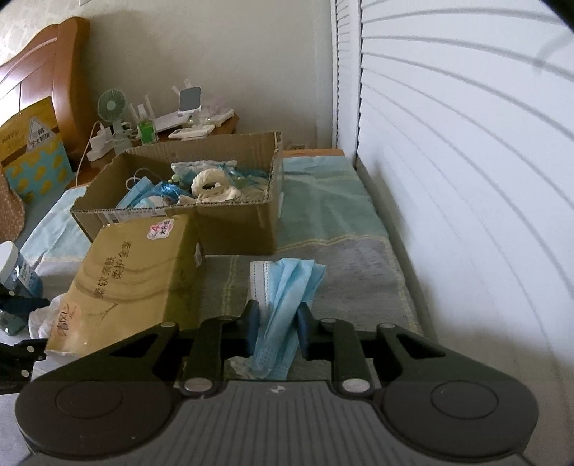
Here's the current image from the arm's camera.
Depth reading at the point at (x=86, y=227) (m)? 0.242
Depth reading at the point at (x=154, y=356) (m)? 0.065
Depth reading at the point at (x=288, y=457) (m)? 0.036
